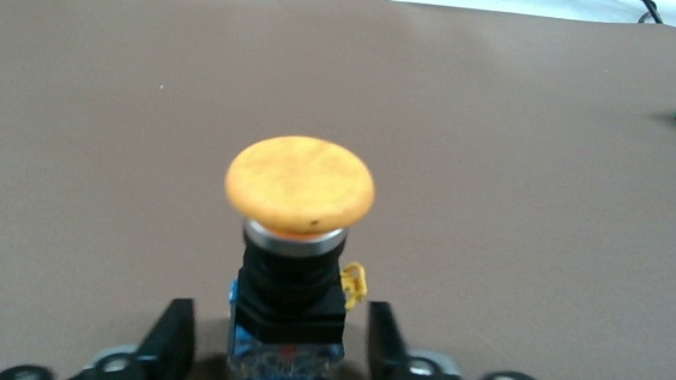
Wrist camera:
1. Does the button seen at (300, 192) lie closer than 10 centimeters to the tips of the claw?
Yes
